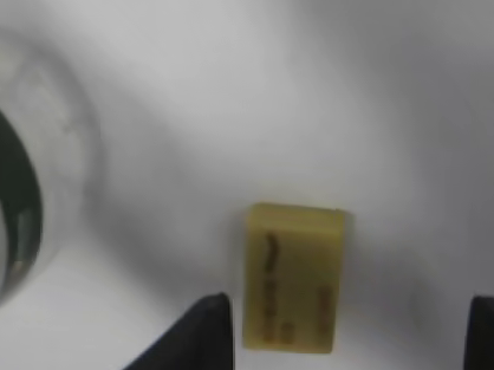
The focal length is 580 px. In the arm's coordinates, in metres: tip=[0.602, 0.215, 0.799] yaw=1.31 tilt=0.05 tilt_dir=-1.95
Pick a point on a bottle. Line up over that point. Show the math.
Bottle: at (26, 128)
Spot straight below the gripper: (349, 281)
Offset right in the picture ≈ -0.058 m
Offset up in the picture ≈ 0.043 m
Picture right, in the arm's axes = (cos(yaw), sin(yaw)) = (cos(1.31), sin(1.31)) = (0.258, 0.966)
Picture up, in the arm's axes = (-sin(yaw), cos(yaw)) = (-0.966, 0.258)
Move = offset right · picture right + offset up · picture up = -0.058 · (0.258, 0.966) + 0.043 · (-0.966, 0.258) = (-0.057, -0.045) m
Goal = tip + move = (0.602, 0.215) + (-0.057, -0.045) = (0.545, 0.170) m
Length of the move = √((-0.057)² + (-0.045)²) = 0.073 m
Already lined up (within 0.02 m)? 0.073 ≥ 0.02, so no
